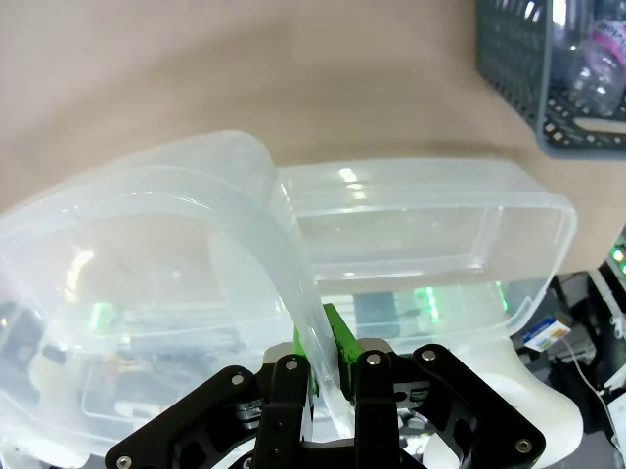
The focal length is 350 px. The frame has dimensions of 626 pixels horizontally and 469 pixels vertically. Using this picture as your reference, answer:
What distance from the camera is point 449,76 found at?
0.889ft

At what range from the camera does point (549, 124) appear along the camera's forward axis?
210 millimetres

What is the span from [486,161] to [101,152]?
0.392 metres

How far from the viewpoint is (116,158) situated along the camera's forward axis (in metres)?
0.320

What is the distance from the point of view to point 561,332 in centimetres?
137.5

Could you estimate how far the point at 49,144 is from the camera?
301mm

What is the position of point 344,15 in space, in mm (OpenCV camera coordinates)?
(25, -177, 239)

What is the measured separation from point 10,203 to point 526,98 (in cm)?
56.8

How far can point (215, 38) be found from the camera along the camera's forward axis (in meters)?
0.249

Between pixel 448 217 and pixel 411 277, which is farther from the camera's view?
pixel 411 277

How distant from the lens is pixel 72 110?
27.9 centimetres

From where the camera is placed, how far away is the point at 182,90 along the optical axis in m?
0.279

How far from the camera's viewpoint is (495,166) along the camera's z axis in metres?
0.313

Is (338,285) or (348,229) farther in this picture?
(338,285)

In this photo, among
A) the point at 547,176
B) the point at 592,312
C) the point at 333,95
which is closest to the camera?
the point at 333,95

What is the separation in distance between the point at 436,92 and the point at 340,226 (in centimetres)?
17.4

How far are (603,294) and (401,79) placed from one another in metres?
1.738

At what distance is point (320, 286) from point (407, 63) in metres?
0.287

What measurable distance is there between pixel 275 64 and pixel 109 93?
0.159m

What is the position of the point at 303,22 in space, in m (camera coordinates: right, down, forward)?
(-0.008, -0.172, 0.244)

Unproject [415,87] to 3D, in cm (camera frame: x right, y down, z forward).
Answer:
(8.8, -13.4, 28.1)

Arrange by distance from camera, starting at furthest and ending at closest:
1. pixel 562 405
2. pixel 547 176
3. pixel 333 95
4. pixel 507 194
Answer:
pixel 562 405 > pixel 547 176 > pixel 333 95 > pixel 507 194

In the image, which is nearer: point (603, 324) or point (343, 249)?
point (343, 249)
